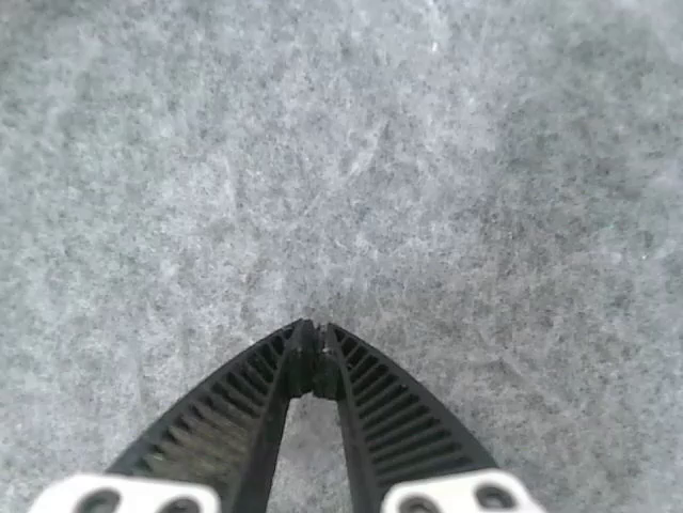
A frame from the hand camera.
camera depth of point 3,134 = 12 cm
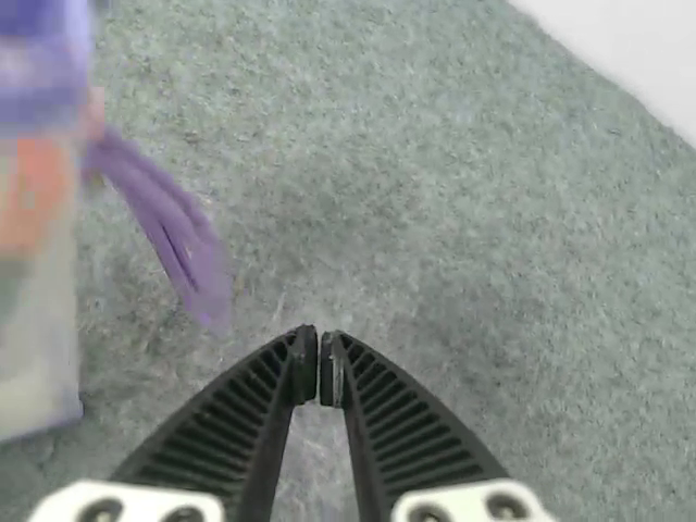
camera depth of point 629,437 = 32 cm
